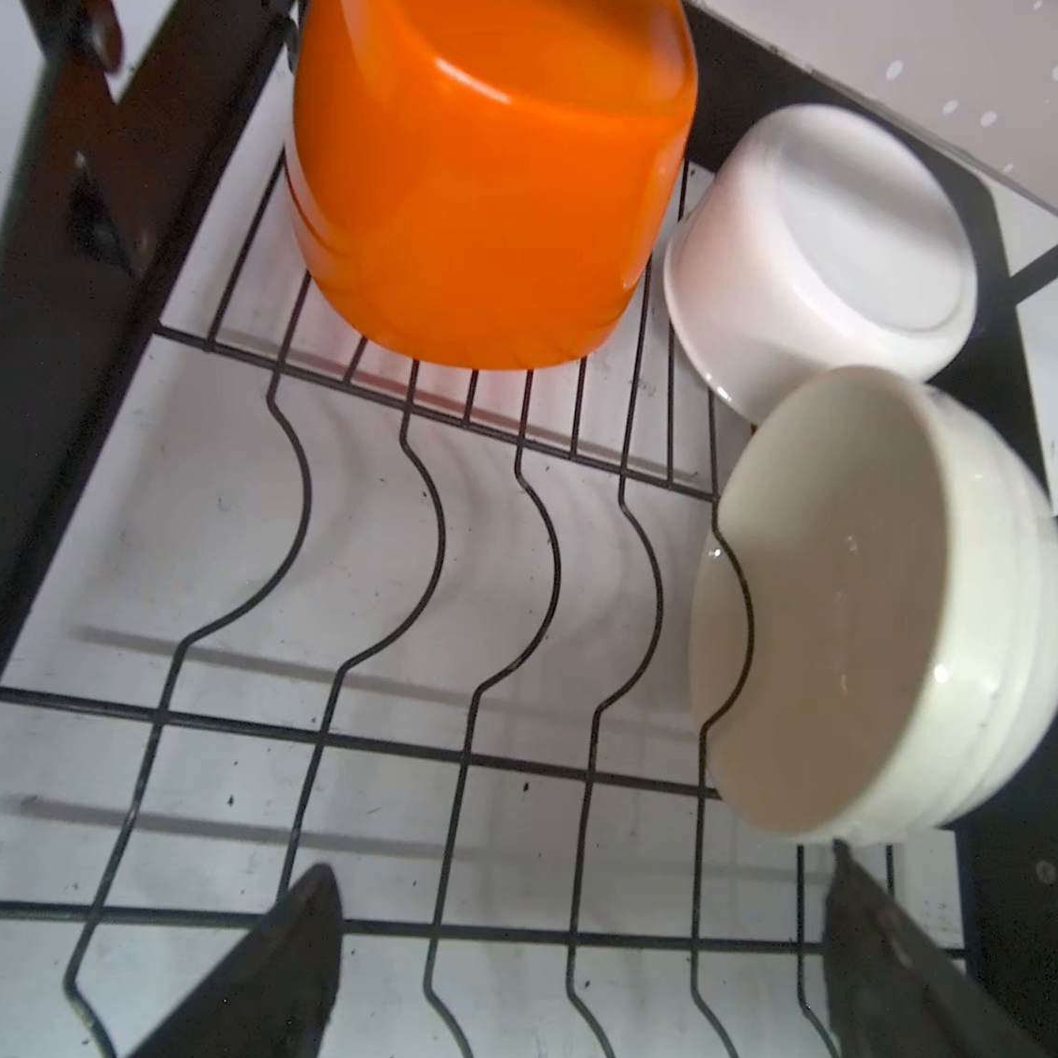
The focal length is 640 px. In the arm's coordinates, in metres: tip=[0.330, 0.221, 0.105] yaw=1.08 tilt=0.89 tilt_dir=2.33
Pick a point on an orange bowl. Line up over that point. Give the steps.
Orange bowl: at (489, 101)
Spot straight below the gripper: (459, 844)
Error right in the picture ≈ -0.021 m (measured in the arm's xy plane; from this camera angle, the point appears right of the landing spot)
Error up in the picture ≈ 0.144 m
Picture right, in the arm's axes = (cos(yaw), sin(yaw)) = (cos(1.08), sin(1.08)) = (0.471, 0.882)
Picture up, in the arm's axes = (-sin(yaw), cos(yaw)) = (-0.882, 0.471)
Move = error right · picture right + error up · picture up = -0.021 · (0.471, 0.882) + 0.144 · (-0.882, 0.471) = (-0.137, 0.049) m
Goal = tip + move = (0.330, 0.221) + (-0.137, 0.049) = (0.193, 0.270) m
Distance to move = √((-0.137)² + 0.049²) = 0.145 m
Already lined up (within 0.02 m)? 0.145 ≥ 0.02, so no
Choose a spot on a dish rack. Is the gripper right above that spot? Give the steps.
Dish rack: at (113, 253)
Spot straight below the gripper: (459, 844)
Error right in the picture ≈ -0.092 m
Error up in the picture ≈ 0.112 m
Picture right, in the arm's axes = (cos(yaw), sin(yaw)) = (cos(1.08), sin(1.08)) = (0.471, 0.882)
Picture up, in the arm's axes = (-sin(yaw), cos(yaw)) = (-0.882, 0.471)
Move = error right · picture right + error up · picture up = -0.092 · (0.471, 0.882) + 0.112 · (-0.882, 0.471) = (-0.142, -0.028) m
Goal = tip + move = (0.330, 0.221) + (-0.142, -0.028) = (0.188, 0.193) m
Distance to move = √((-0.142)² + (-0.028)²) = 0.145 m
Lined up (within 0.02 m)? 0.145 ≥ 0.02, so no
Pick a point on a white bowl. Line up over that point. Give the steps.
White bowl: at (820, 256)
Spot straight below the gripper: (459, 844)
Error right in the picture ≈ 0.089 m
Error up in the picture ≈ 0.160 m
Picture right, in the arm's axes = (cos(yaw), sin(yaw)) = (cos(1.08), sin(1.08)) = (0.471, 0.882)
Picture up, in the arm's axes = (-sin(yaw), cos(yaw)) = (-0.882, 0.471)
Move = error right · picture right + error up · picture up = 0.089 · (0.471, 0.882) + 0.160 · (-0.882, 0.471) = (-0.099, 0.154) m
Goal = tip + move = (0.330, 0.221) + (-0.099, 0.154) = (0.231, 0.375) m
Distance to move = √((-0.099)² + 0.154²) = 0.183 m
Already lined up (within 0.02 m)? 0.183 ≥ 0.02, so no
